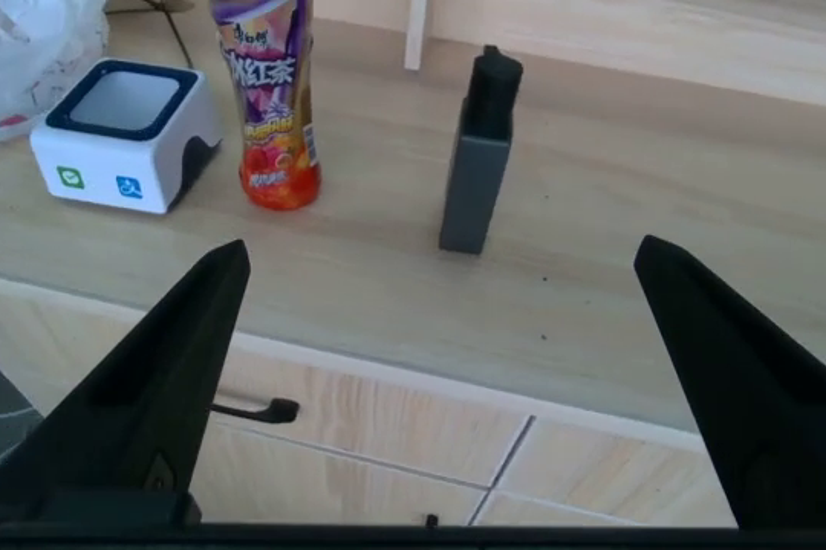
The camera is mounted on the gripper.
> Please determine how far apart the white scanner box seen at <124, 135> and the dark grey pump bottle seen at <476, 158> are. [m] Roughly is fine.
about 0.25 metres
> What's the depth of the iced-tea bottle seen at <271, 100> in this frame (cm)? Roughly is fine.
about 33 centimetres
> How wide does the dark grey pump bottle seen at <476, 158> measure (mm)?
about 34 millimetres
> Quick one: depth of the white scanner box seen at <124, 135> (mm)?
about 358 millimetres
